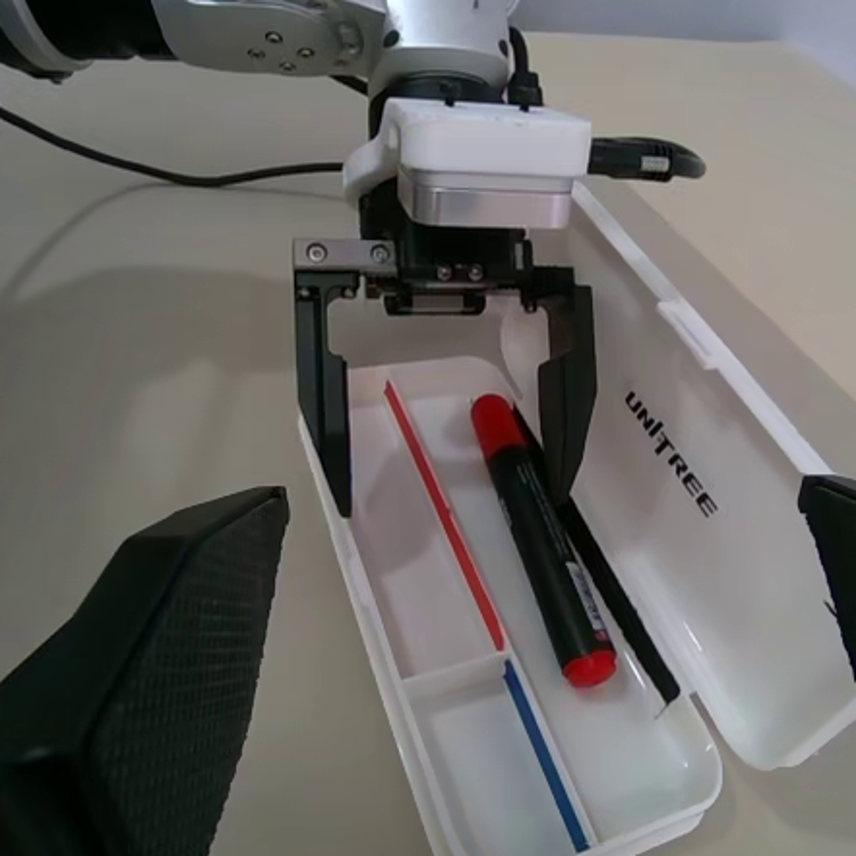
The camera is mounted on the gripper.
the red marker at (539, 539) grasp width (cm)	1.8
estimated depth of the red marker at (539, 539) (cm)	26.8
